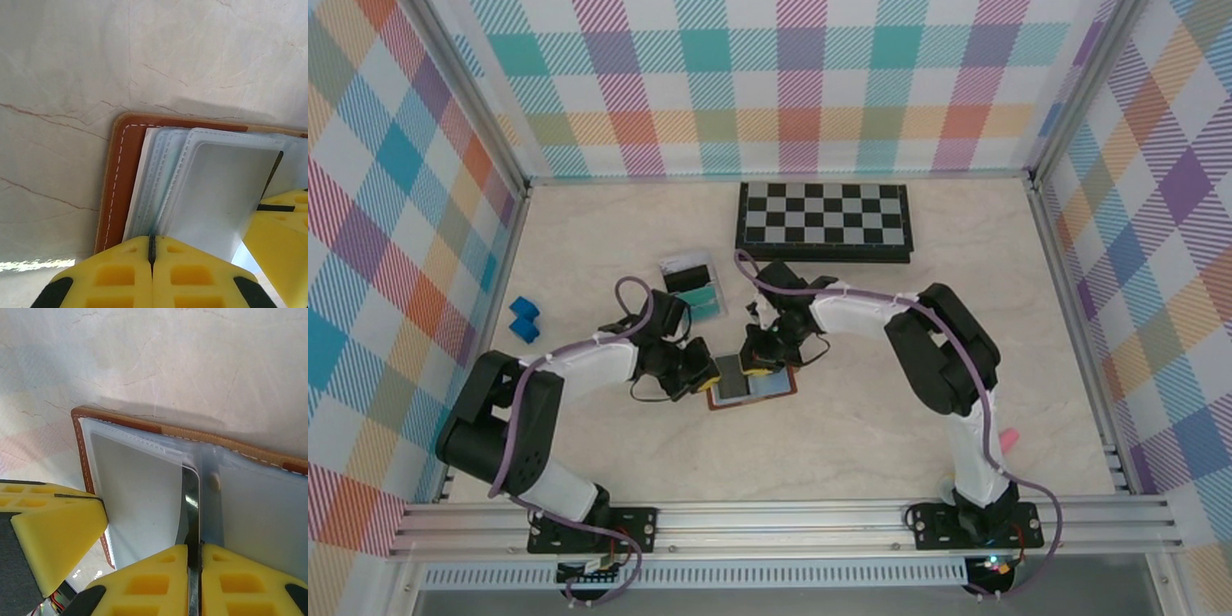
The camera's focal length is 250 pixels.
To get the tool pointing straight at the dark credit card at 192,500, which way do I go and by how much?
Left: 0.001 m and up: 0.023 m
